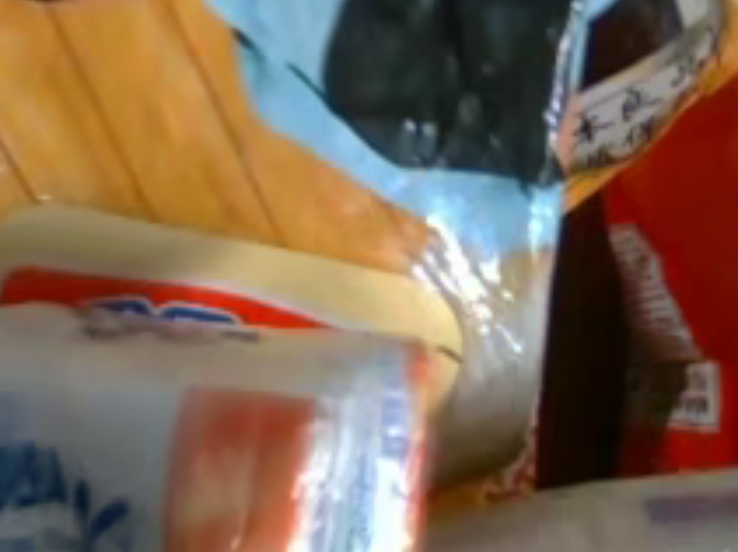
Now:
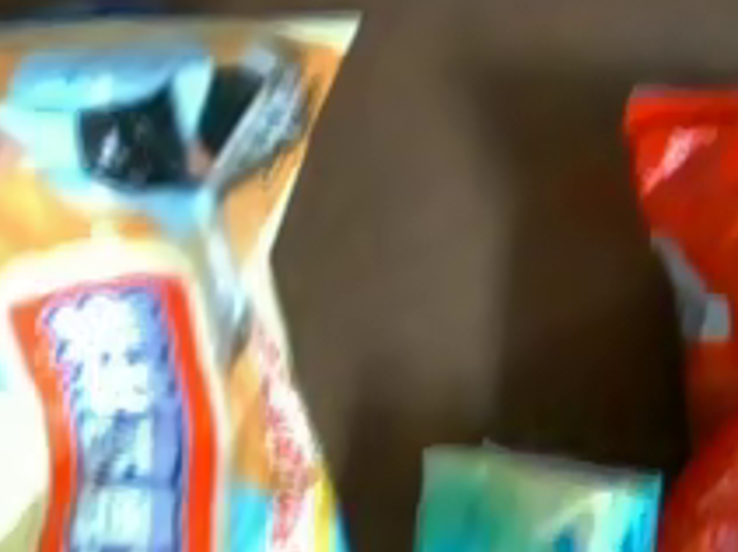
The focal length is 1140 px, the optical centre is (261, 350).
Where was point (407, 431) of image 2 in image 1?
out of view
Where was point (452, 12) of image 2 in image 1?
out of view
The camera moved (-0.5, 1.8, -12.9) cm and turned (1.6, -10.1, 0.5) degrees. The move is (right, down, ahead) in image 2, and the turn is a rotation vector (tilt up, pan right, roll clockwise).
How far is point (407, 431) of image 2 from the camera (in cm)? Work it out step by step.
Match in image 1: out of view, so can't triangulate
Estimated depth ≈ 29.3 cm
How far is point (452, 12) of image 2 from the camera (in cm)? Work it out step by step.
Match in image 1: out of view, so can't triangulate
Estimated depth ≈ 29.0 cm
